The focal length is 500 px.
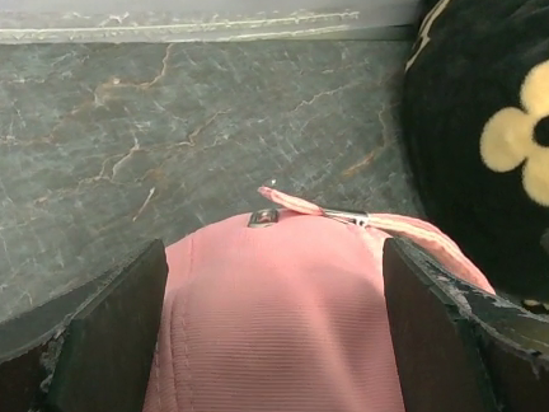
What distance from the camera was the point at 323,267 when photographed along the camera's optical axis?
0.525 feet

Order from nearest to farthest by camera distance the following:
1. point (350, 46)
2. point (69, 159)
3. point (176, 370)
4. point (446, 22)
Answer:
point (176, 370), point (69, 159), point (446, 22), point (350, 46)

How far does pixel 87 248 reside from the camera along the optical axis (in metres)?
0.355

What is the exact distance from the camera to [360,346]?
0.142 m

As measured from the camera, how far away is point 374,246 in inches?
6.89

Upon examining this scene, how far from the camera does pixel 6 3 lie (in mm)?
366

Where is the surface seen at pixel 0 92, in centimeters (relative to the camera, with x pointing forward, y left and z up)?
(37.5, 20.9, 8.7)

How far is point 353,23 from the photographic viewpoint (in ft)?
1.926

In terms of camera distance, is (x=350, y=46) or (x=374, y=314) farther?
(x=350, y=46)

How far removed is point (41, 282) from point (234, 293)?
0.234 m

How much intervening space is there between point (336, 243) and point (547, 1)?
0.382 meters

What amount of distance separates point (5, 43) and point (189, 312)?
1.159 ft

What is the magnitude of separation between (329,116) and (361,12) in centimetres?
16.4

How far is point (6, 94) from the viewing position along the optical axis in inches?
14.83

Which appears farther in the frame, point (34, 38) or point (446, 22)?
point (446, 22)

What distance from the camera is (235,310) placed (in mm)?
144

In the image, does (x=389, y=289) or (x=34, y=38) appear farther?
(x=34, y=38)

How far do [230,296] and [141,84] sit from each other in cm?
33.0

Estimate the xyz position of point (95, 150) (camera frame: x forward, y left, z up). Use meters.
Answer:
(0.388, 0.140, 0.044)

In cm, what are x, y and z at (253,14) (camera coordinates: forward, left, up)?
(50.1, 2.1, 19.6)

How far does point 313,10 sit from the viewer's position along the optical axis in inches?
21.30

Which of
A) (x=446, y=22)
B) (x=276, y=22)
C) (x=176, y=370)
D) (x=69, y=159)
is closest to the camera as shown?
(x=176, y=370)

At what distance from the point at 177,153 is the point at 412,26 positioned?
401 millimetres
